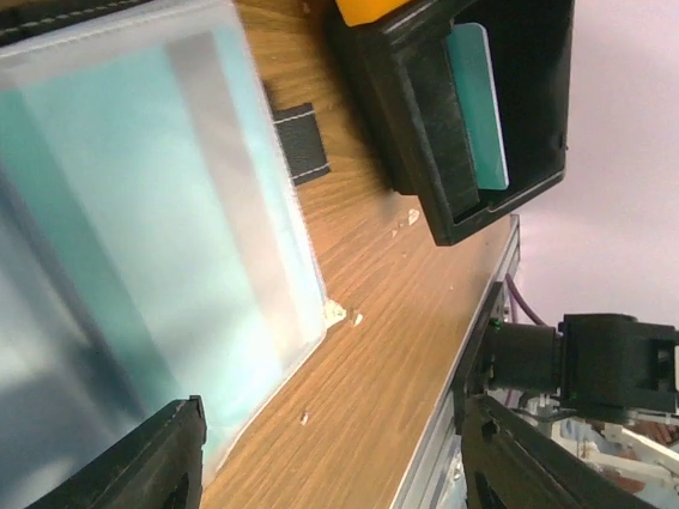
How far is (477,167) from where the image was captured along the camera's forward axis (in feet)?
0.672

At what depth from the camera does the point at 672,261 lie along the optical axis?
2.049 feet

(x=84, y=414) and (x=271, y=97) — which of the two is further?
(x=271, y=97)

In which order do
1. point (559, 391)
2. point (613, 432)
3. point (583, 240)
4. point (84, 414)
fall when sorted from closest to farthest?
point (84, 414) < point (559, 391) < point (583, 240) < point (613, 432)

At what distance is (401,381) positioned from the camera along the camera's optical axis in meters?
0.264

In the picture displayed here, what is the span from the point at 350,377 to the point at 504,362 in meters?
0.263

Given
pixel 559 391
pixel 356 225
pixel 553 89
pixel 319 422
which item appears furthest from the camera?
pixel 559 391

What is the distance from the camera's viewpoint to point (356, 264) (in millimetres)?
205

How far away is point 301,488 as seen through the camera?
0.169 metres

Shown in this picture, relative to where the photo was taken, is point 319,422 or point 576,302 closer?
point 319,422

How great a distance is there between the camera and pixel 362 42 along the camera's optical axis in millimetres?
139

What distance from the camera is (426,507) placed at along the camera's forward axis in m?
0.319

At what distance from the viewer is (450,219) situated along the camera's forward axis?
0.689ft

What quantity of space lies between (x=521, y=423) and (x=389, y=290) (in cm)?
16.4

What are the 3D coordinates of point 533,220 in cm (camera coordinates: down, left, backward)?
(-4.8, -27.9, -68.1)

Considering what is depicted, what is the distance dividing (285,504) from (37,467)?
4.06 inches

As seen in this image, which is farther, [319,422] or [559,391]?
[559,391]

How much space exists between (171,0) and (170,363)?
7.2 cm

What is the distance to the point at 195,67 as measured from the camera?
0.093 metres

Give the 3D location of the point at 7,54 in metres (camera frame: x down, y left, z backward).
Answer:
(-0.029, 0.049, -0.068)

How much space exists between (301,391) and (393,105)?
10.4 cm

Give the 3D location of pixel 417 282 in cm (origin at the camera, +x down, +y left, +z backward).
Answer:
(1.7, -4.6, -28.3)

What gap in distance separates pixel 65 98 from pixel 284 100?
8.7cm
